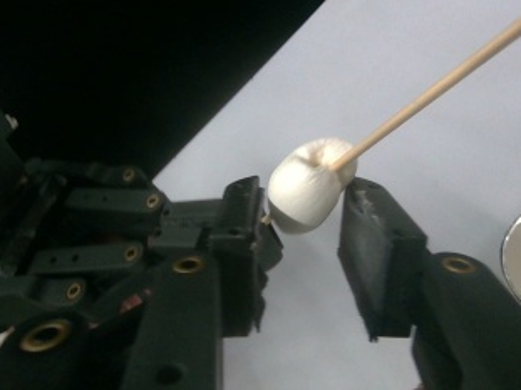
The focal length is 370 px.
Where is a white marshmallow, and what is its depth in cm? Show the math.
Position in the image: (307, 186)
Endpoints: (287, 158), (334, 205)
Size in the image = √((334 − 287)² + (205 − 158)²) = 66 px
Physical size ≈ 1.7 cm
Depth = focal length × physical size / size in the image = 370 × 1.7 / 66 = 9.5 cm
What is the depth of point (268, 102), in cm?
37.1
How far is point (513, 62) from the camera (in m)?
0.230
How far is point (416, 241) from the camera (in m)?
0.071
